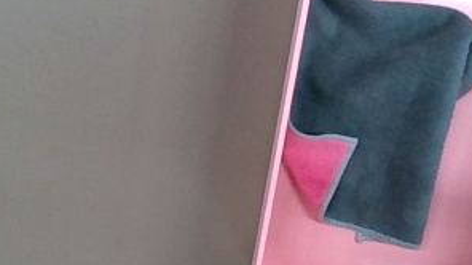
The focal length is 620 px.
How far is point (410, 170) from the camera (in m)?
0.523
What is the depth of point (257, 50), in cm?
53.1
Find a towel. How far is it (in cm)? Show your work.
Location: (388, 66)
Opposite edges: (323, 219), (412, 3)
Size in the image = √((412 - 323)² + (219 - 3)²) = 234 px
Actual size ≈ 19.7 cm
Depth = focal length · actual size / size in the image = 620 · 19.7 / 234 = 52.2 cm
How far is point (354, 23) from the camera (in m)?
0.512
